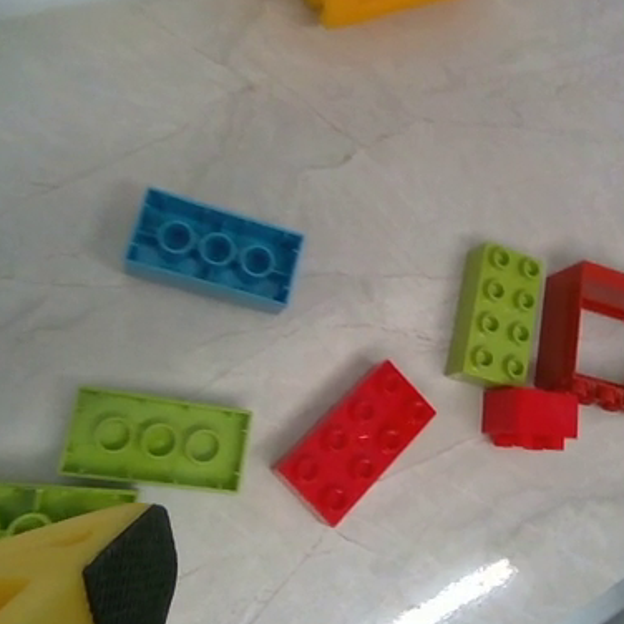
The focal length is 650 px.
If the image is turned a quarter turn clockwise, does the lime brick @ <497, 312> end up lower or higher than the red brick @ <357, 442>?
A. lower B. higher
A

Would a small pan to the right move the lime brick @ <497, 312> closer to the edge of the picture?
A. no B. yes
A

